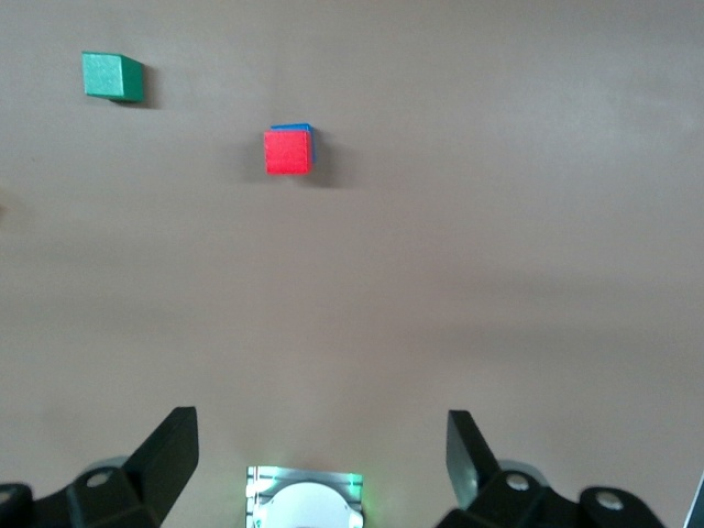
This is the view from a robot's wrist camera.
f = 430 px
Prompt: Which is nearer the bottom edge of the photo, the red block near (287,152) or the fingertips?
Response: the fingertips

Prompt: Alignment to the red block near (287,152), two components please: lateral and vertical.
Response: 6.5 cm left, then 15.3 cm up

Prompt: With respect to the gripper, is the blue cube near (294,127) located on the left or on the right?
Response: left

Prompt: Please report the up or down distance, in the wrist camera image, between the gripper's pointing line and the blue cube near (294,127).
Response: 19.0 cm up

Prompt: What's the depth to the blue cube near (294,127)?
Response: 53.6 cm

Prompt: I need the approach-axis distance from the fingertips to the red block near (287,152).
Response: 35.7 cm

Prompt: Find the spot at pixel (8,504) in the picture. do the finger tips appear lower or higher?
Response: higher

